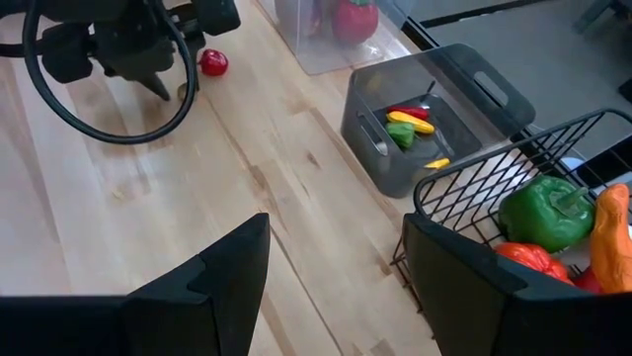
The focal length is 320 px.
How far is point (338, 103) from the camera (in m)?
0.436
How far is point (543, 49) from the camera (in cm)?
219.1
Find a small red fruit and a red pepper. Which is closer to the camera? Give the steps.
Small red fruit: pixel (213, 60), depth ≈ 40.8 cm
Red pepper: pixel (525, 253), depth ≈ 29.5 cm
Depths: 29.5 < 40.8
Closer: red pepper
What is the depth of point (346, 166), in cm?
38.6
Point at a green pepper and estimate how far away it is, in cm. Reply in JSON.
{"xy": [545, 212], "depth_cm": 30.9}
